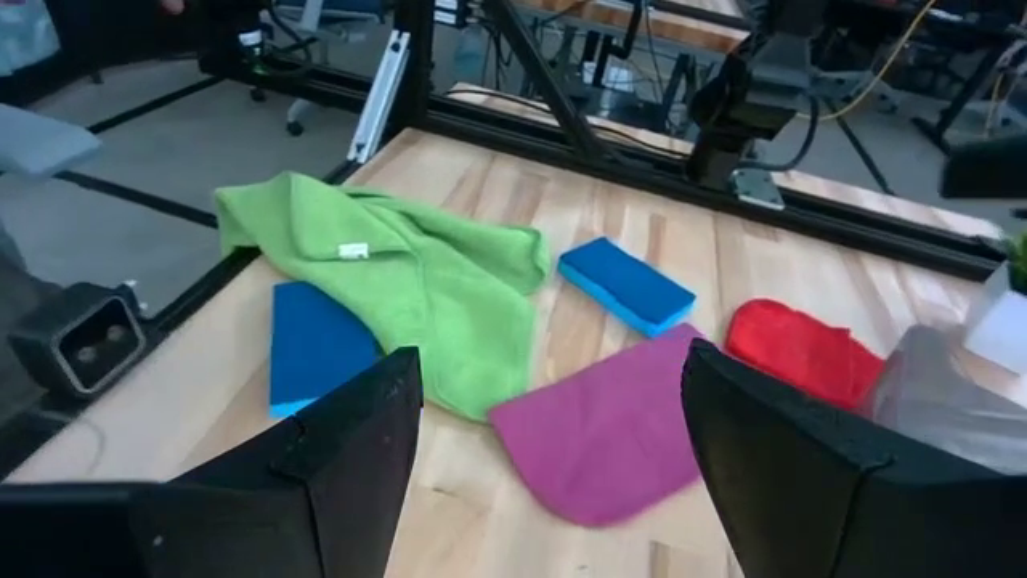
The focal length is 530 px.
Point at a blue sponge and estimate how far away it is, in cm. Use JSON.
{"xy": [644, 297], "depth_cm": 42.6}
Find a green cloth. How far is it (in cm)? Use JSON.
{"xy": [440, 286], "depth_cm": 39.7}
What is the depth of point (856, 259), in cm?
56.1
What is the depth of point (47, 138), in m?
0.569
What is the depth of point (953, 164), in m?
0.248
